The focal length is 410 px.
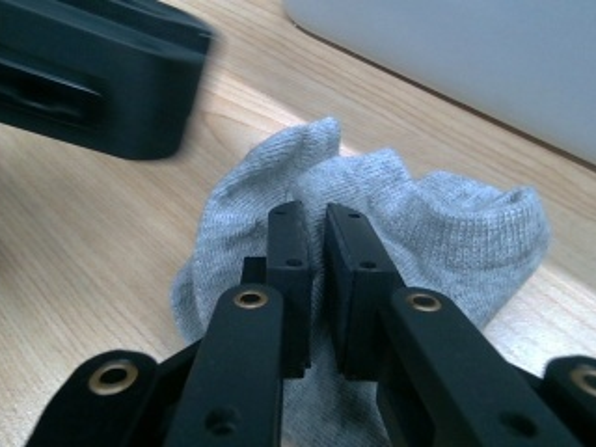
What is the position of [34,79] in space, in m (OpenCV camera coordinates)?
(-0.048, -0.026, 0.072)

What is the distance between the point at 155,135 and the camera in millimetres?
80

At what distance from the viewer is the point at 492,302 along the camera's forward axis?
0.324 ft

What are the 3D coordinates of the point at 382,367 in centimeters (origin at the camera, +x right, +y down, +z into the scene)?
(1.5, 2.6, 7.4)

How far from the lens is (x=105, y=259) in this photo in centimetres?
14.0

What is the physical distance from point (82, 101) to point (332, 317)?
0.066 metres

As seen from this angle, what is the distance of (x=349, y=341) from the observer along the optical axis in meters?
0.077

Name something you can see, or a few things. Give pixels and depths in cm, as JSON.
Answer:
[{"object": "small grey sock", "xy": [406, 218], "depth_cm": 9.6}]

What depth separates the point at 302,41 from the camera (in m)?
0.198

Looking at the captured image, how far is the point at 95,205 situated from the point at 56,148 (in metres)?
0.042

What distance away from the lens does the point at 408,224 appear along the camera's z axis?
0.096 meters

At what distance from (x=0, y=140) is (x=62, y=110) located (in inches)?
5.26

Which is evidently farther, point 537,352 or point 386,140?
point 386,140

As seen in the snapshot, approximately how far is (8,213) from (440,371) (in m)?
0.168

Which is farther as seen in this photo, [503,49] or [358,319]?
[503,49]

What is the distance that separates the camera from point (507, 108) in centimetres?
15.1

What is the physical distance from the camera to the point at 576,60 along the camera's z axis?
123mm

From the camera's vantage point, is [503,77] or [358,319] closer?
[358,319]
